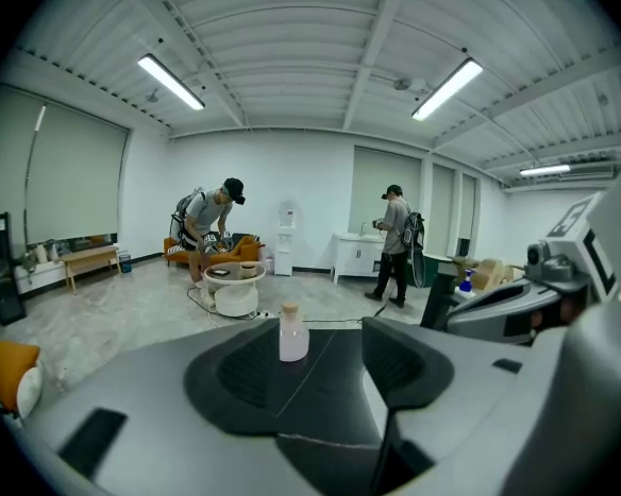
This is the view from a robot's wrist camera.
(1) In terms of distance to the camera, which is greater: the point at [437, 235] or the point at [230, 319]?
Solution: point at [437, 235]
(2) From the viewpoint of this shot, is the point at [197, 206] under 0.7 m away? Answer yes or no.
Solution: no
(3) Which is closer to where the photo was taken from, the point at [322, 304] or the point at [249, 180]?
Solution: point at [322, 304]
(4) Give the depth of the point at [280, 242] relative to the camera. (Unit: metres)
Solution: 2.6
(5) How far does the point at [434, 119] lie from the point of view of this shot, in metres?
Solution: 1.7
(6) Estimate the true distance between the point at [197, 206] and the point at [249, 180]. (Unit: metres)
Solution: 1.6
